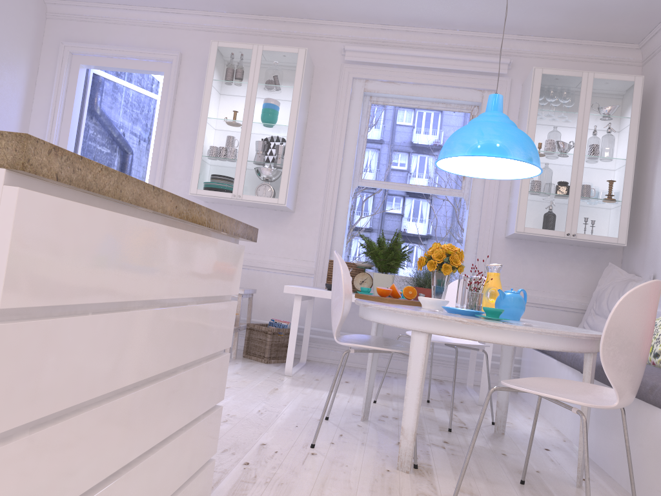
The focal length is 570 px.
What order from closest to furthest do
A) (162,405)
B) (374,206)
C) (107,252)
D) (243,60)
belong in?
(107,252) < (162,405) < (243,60) < (374,206)

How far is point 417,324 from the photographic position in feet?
7.43

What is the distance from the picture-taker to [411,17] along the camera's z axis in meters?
4.73

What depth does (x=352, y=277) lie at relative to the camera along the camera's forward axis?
459 centimetres

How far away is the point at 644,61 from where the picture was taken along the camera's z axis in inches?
185

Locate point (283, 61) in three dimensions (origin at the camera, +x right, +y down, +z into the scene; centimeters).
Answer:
(-38, -153, 468)

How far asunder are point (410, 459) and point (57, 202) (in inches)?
72.3

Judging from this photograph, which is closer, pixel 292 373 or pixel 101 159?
pixel 292 373

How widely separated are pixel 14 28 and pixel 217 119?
203 centimetres

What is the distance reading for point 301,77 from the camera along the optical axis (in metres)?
4.66

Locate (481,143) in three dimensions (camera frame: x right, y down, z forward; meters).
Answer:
(0.76, -0.52, 2.88)

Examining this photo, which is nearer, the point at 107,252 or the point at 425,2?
the point at 107,252

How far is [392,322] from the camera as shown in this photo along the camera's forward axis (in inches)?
92.7

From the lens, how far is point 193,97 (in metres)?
5.17

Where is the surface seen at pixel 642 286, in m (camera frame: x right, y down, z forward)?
(0.94, 0.12, 1.72)

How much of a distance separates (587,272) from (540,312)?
0.50 metres

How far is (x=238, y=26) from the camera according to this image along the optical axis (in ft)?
16.9

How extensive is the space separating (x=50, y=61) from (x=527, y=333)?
200 inches

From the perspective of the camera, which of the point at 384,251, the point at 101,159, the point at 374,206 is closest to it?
the point at 384,251

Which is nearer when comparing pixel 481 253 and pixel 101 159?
pixel 481 253

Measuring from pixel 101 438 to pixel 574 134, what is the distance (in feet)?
14.0

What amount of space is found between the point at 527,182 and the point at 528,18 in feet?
4.28

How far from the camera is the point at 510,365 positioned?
10.1ft
